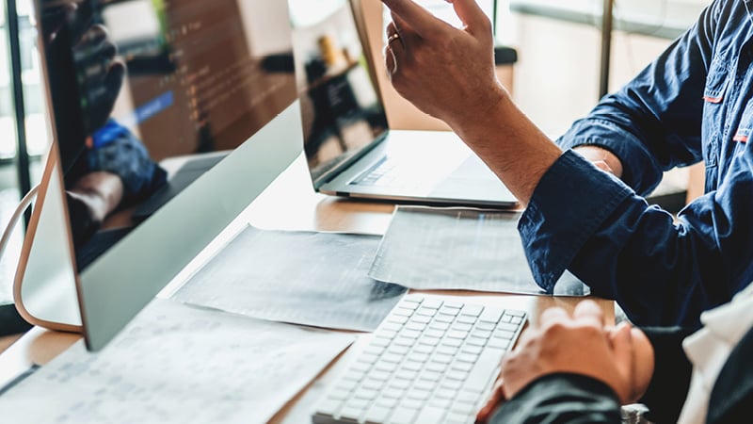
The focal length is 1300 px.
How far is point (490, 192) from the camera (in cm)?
168.7
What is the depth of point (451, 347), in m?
1.248
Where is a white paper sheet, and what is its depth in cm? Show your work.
Position in the image: (296, 280)
Edges: (192, 276), (405, 289)
Size in pixels = sqrt((405 - 192)**2 + (289 - 276)**2) = 213 px
Physical size ~ 23.3 cm
Distance from the camera = focal length * physical size / size in pixels = 1300 * 23.3 / 213 = 142.2 cm
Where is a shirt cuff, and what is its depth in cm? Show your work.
Position in the image: (567, 214)
Edges: (533, 272), (593, 165)
Size in pixels = sqrt((593 - 533)**2 + (272 - 165)**2) = 123 px
Physical size ~ 13.1 cm
Distance from the camera = focal length * physical size / size in pixels = 1300 * 13.1 / 123 = 138.5 cm
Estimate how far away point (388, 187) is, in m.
1.716
